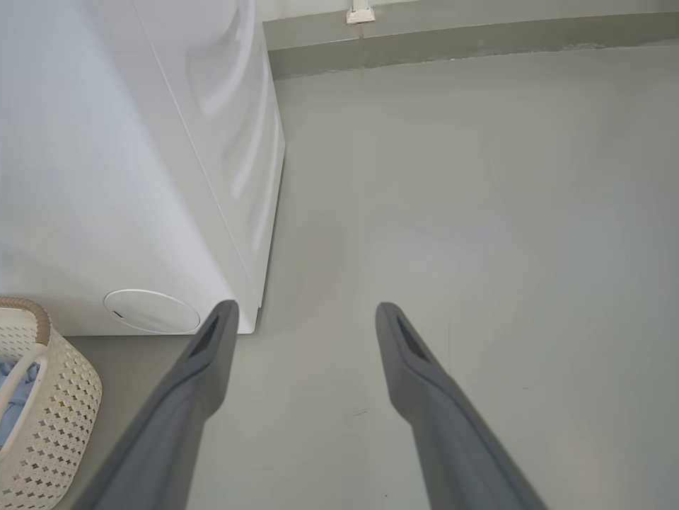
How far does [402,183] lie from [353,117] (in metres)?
0.227

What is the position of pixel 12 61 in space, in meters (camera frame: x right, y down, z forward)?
(-0.175, -0.105, 0.161)

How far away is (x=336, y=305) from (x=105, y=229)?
0.280 meters

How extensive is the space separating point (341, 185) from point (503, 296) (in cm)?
30.1

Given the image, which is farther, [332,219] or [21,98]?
[332,219]

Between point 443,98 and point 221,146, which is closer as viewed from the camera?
point 221,146

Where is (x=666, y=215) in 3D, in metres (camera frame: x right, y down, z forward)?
(0.438, -0.053, 0.505)

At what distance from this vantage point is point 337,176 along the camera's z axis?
2.019ft

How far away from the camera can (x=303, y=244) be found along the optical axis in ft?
1.723

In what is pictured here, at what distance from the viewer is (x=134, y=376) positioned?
0.408 metres

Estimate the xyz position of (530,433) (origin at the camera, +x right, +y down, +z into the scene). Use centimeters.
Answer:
(18.2, 17.1, 35.1)

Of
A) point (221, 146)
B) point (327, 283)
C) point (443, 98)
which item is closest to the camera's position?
point (221, 146)

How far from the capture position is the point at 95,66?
0.167m

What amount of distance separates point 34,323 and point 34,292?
0.123 ft

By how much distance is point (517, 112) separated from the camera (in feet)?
2.242

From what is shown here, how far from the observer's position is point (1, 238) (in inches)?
10.60

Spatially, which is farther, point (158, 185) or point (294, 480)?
point (294, 480)

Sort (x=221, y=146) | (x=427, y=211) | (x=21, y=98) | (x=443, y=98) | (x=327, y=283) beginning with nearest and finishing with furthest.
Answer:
(x=21, y=98), (x=221, y=146), (x=327, y=283), (x=427, y=211), (x=443, y=98)

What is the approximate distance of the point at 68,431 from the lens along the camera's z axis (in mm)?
323

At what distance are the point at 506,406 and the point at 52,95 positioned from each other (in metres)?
0.452

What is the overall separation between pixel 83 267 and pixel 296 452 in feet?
0.918

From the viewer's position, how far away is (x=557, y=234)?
1.637 ft

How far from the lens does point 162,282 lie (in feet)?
1.066
